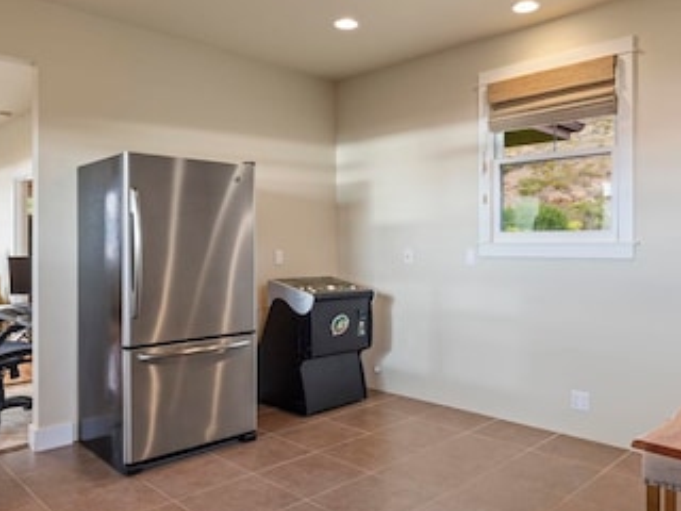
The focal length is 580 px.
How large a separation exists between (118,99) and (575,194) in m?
3.00

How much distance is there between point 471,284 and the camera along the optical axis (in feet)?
13.5

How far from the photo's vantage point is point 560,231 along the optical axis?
3.65 metres

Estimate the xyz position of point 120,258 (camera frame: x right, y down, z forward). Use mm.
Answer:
(-1180, 14, 3239)

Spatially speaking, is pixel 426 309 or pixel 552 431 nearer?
pixel 552 431

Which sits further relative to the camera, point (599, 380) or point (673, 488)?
point (599, 380)

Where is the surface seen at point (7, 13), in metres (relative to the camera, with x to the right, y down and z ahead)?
(-1.87, -1.37, 3.41)

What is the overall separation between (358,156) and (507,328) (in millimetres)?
1946

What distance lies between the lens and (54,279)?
3632mm

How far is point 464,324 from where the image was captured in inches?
164

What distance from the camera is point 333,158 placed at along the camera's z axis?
5123mm

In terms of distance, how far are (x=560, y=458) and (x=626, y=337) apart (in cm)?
79

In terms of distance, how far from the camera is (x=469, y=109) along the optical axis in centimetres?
411

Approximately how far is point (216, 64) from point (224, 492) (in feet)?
9.70

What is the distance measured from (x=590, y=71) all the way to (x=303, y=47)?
6.63ft

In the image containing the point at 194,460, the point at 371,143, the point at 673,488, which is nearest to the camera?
the point at 673,488

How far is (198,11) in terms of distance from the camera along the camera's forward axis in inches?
144

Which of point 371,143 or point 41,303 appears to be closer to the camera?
point 41,303

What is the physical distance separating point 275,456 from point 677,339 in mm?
2359

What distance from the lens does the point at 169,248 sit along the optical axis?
3342 mm

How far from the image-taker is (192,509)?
2792 mm

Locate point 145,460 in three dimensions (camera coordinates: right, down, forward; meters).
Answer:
(-1.06, 1.13, 3.30)

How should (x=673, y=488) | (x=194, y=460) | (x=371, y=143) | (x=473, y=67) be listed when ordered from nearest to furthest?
(x=673, y=488) → (x=194, y=460) → (x=473, y=67) → (x=371, y=143)
